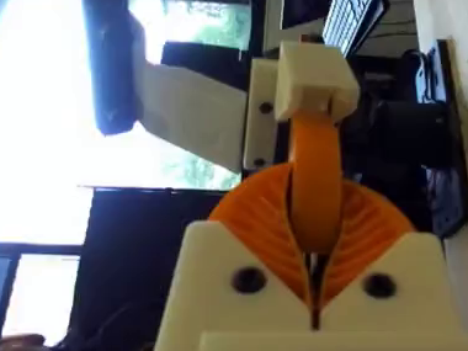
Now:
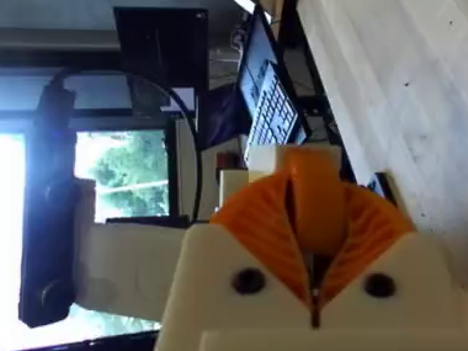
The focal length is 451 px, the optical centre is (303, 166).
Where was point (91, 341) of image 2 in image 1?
[173, 190]
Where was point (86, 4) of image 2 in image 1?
out of view
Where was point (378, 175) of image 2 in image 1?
[440, 43]
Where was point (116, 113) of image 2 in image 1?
out of view
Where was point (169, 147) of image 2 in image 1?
[256, 24]
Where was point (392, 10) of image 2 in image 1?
out of view
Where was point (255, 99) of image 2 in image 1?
out of view
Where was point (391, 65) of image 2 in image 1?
out of view
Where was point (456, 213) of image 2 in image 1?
out of view
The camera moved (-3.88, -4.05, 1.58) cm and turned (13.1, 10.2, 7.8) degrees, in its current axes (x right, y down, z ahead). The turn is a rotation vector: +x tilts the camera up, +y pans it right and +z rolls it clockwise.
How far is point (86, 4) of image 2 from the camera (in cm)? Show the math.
Same point in image 1: out of view, so can't triangulate
Estimated depth ≈ 272.6 cm
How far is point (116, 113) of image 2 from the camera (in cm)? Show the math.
Same point in image 1: out of view, so can't triangulate
Estimated depth ≈ 313.4 cm
